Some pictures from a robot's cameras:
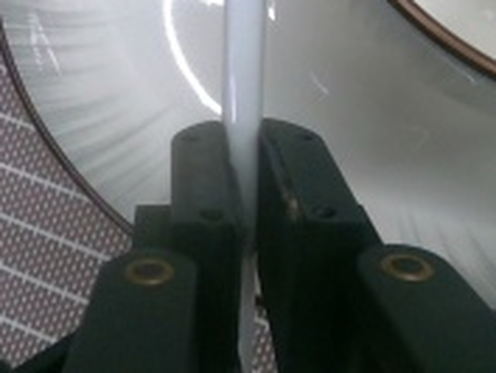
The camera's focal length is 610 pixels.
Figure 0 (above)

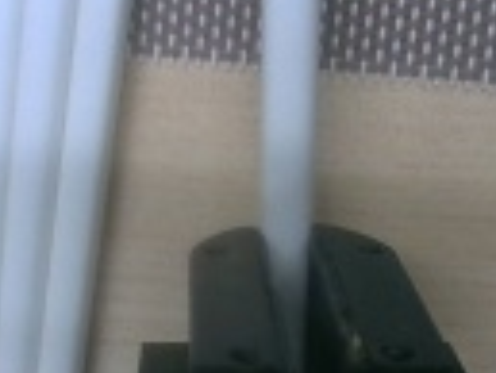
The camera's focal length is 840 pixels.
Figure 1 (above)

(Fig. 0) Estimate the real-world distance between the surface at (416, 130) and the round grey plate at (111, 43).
Around 80 mm, point to point.
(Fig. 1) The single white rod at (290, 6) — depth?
It's roughly 105 mm from the lens.
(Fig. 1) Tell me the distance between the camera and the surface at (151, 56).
It's 116 mm away.
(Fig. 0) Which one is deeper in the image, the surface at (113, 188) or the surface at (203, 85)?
The surface at (203, 85) is farther.
